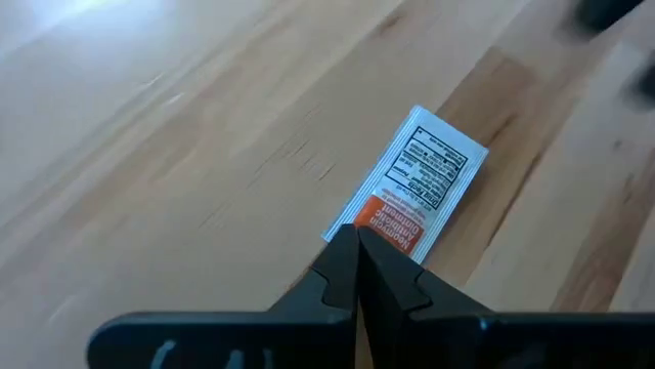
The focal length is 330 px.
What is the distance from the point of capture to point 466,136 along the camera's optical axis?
10.2 cm

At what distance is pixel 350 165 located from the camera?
0.10 metres

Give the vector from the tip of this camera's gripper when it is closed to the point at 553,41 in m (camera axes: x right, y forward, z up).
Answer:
(0.069, 0.006, 0.071)

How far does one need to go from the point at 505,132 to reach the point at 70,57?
5.26 inches

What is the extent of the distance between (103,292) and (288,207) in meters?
0.05

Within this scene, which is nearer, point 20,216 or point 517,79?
point 20,216

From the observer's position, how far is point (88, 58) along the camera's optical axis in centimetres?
9.7

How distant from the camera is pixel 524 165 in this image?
0.10m

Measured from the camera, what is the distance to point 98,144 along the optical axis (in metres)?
0.09

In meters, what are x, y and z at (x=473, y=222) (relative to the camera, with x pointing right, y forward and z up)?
(0.041, 0.095, -0.010)

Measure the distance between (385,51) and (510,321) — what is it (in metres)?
0.09

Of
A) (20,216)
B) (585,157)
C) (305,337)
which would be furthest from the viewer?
(585,157)

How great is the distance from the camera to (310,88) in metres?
0.10

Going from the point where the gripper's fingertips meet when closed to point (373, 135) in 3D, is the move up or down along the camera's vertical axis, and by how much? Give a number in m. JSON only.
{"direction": "up", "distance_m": 0.035}

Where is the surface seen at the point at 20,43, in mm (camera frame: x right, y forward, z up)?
(-92, 98, 43)

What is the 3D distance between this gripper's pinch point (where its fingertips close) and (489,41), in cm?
8.2

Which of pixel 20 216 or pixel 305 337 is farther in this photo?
pixel 20 216

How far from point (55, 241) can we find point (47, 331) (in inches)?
0.84

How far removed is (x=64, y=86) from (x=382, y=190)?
0.10m

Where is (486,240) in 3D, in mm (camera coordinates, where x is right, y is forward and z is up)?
(44, 93, -15)

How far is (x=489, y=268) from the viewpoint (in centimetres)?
9.1

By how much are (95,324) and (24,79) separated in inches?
2.85

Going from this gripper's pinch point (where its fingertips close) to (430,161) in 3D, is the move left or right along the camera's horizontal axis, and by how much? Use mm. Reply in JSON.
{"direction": "right", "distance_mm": 20}

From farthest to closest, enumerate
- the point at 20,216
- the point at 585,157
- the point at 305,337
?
the point at 585,157
the point at 20,216
the point at 305,337

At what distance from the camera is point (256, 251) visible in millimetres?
87

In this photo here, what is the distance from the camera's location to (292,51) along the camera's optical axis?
104mm
